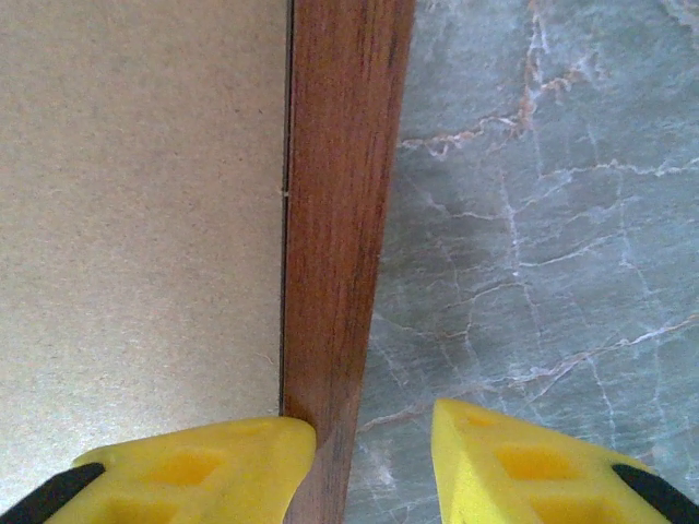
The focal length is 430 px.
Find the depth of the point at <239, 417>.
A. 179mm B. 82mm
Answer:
B. 82mm
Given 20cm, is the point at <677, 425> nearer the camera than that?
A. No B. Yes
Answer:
B. Yes
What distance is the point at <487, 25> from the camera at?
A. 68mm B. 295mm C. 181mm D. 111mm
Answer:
A. 68mm
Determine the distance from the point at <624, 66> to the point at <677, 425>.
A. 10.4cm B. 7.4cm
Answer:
A. 10.4cm
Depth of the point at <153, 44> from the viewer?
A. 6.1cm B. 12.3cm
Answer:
A. 6.1cm
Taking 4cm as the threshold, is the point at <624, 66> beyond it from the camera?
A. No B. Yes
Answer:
B. Yes
